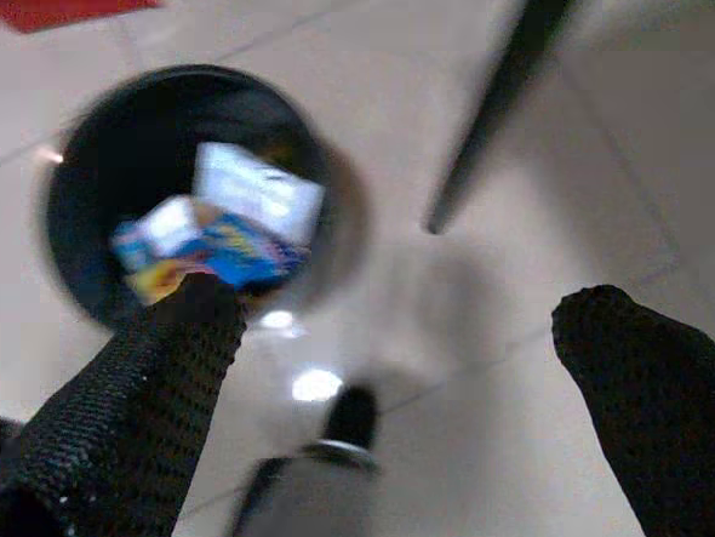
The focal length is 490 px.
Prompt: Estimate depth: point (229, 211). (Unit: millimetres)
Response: ~510 millimetres

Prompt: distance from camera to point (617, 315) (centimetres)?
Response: ~8.6 centimetres

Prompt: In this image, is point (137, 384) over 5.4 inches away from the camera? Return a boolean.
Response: false

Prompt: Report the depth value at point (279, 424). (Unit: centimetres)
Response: ~63.5 centimetres

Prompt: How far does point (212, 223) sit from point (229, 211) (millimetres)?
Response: ~24 millimetres

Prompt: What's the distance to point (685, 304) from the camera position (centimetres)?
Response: ~64.9 centimetres

